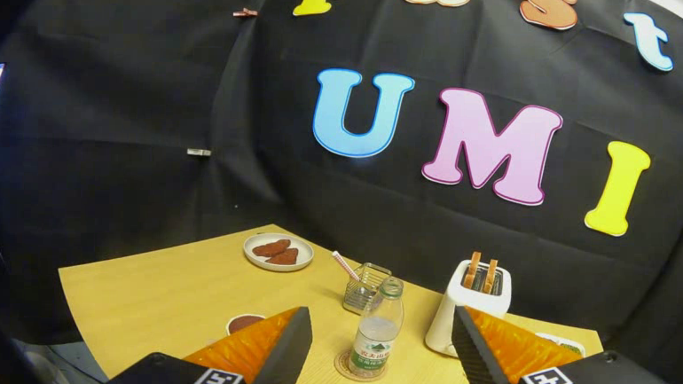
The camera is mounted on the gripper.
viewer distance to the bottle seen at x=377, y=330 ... 35 centimeters
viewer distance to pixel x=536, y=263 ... 65 centimeters
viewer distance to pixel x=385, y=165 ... 84 centimeters
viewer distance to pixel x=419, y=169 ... 79 centimeters
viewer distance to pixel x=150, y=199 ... 96 centimeters
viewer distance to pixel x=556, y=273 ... 62 centimeters
